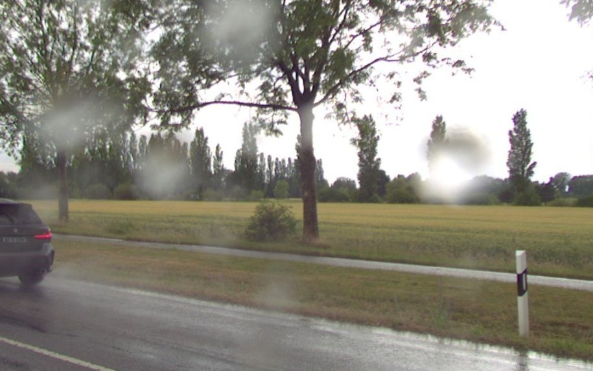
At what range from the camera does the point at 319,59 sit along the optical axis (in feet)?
47.7

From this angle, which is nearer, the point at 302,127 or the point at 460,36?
the point at 302,127

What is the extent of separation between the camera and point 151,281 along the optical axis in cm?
1143

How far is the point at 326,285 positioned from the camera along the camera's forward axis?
1170 cm

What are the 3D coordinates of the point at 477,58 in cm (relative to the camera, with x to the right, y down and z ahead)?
(562, -388, 2108)

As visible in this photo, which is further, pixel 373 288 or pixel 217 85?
pixel 217 85

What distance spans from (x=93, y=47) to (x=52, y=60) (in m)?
1.87

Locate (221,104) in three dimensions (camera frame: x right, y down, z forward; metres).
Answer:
(-2.50, -2.60, 21.31)

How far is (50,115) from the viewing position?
27297mm

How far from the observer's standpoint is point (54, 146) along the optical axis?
27.4m

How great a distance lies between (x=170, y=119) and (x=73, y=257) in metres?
16.3

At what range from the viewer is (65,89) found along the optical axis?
1030 inches

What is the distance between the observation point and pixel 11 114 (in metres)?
25.2

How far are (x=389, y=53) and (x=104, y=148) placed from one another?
14.6 meters

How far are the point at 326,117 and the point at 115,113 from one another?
7644 millimetres

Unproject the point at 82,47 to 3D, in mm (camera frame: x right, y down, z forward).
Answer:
(-9773, -6124, 28523)

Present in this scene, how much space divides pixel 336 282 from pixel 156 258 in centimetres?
564

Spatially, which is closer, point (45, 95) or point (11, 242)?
point (11, 242)

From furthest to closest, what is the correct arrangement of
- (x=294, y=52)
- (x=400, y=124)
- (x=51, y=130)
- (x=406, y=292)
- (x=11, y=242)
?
(x=51, y=130)
(x=400, y=124)
(x=294, y=52)
(x=406, y=292)
(x=11, y=242)

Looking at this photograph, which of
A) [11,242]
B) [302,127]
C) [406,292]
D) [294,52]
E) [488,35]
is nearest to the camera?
[11,242]

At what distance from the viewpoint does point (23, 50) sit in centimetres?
2684

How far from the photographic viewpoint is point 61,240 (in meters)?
8.54

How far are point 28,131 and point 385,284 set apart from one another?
20.1 m
